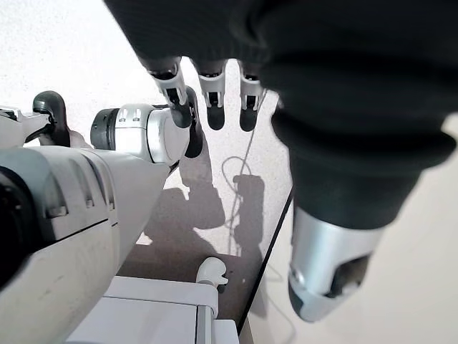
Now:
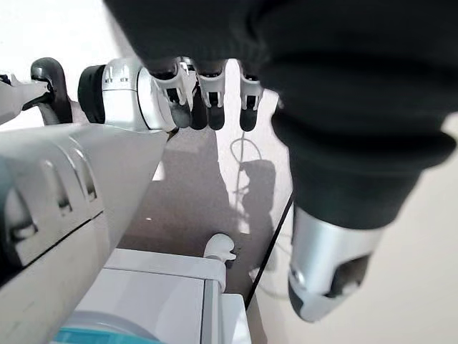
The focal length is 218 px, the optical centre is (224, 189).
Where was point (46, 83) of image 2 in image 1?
[47, 115]
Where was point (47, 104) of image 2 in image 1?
[47, 134]
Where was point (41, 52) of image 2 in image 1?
[45, 87]
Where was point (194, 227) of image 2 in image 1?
[186, 251]
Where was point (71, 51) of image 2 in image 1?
[73, 86]
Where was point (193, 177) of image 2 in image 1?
[186, 201]
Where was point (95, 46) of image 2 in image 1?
[96, 82]
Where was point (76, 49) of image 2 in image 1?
[78, 84]
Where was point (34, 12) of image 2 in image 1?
[39, 50]
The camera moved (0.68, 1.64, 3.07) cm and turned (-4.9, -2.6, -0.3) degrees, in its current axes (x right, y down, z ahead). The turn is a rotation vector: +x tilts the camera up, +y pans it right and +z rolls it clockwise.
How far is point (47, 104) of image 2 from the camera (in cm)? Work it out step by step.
Same point in image 1: (47, 134)
Lens distortion: small
Corrected for the turn = (47, 134) rotated by (4.9, 2.6, 0.3) degrees = (59, 115)
Parallax in x = 59 − 47 = 12 px
Pixels from centre = 59 − 224 = -165 px
Depth = (focal length × move right − pixels from centre × move ahead) ÷ parallax = (218 × 0.68 − (-165) × 3.07) ÷ 12 = (148.24 − (-506.55)) ÷ 12 = 654.79 ÷ 12 = 54.6 cm
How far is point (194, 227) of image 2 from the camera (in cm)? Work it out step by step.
Same point in image 1: (186, 251)
Lens distortion: small
Corrected for the turn = (186, 251) rotated by (4.9, 2.6, 0.3) degrees = (197, 231)
Parallax in y = 231 − 227 = 4 px, too small to triangulate
Depth ≈ 76.9 cm
